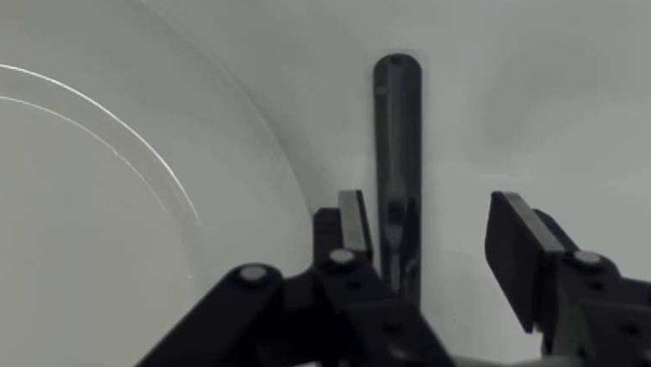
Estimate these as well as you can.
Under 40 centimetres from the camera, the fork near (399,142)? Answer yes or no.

Yes.

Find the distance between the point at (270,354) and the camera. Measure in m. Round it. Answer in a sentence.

The camera is separated from the point at (270,354) by 0.11 metres.

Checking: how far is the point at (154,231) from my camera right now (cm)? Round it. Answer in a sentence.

Relative to the camera, the point at (154,231) sits at a depth of 20 centimetres.

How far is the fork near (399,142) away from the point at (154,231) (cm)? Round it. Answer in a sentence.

The direct distance between the fork near (399,142) and the point at (154,231) works out to 9 centimetres.

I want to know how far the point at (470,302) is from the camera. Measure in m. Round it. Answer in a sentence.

Looking through the camera, the point at (470,302) is about 0.20 metres away.

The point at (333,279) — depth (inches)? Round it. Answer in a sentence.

The distance from the camera to the point at (333,279) is 5 inches.

